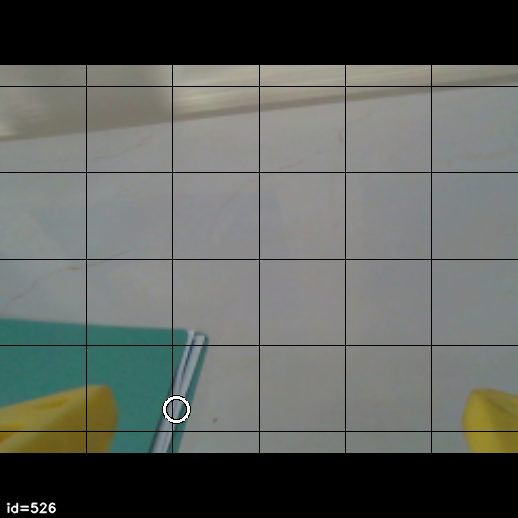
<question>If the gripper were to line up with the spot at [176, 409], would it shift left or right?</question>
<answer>left</answer>
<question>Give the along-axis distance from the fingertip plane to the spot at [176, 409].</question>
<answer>59 mm</answer>
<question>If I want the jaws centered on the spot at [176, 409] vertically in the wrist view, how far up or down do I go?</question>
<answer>down 66 mm</answer>
